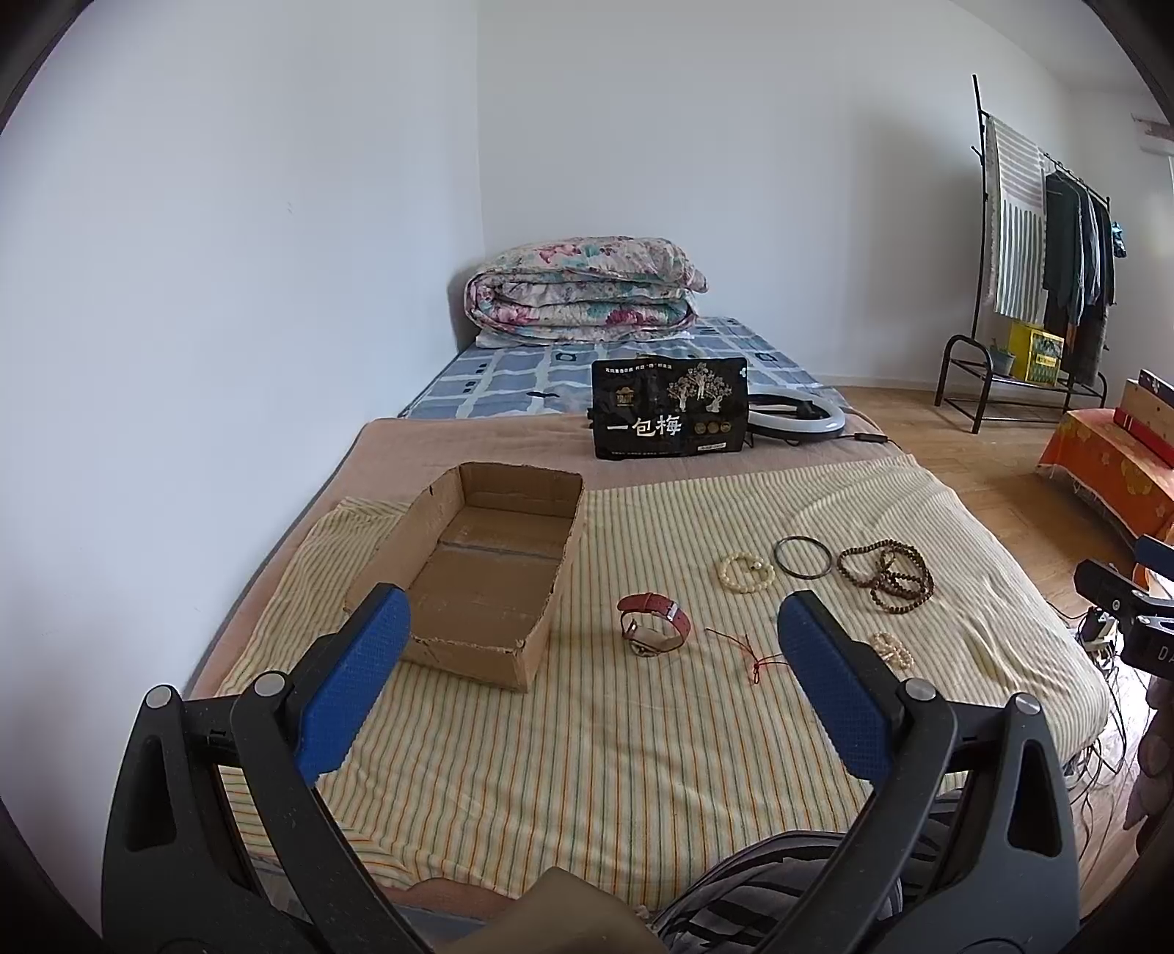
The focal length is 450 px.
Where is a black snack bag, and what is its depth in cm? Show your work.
Location: (668, 409)
Opposite edges: (589, 410), (748, 401)
Apparent span = √((748 - 589)² + (410 - 401)²) = 159 px
True span ≈ 24.3 cm
Distance from the camera = focal length × true span / apparent span = 450 × 24.3 / 159 = 68.8 cm
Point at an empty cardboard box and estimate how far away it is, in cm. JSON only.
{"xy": [478, 573], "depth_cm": 45.6}
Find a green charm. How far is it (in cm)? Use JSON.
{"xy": [753, 655], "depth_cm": 35.4}
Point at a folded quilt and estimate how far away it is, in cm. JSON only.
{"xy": [584, 290], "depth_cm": 131.4}
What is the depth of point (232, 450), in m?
0.428
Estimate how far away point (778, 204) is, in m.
1.574
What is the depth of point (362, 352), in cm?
76.8
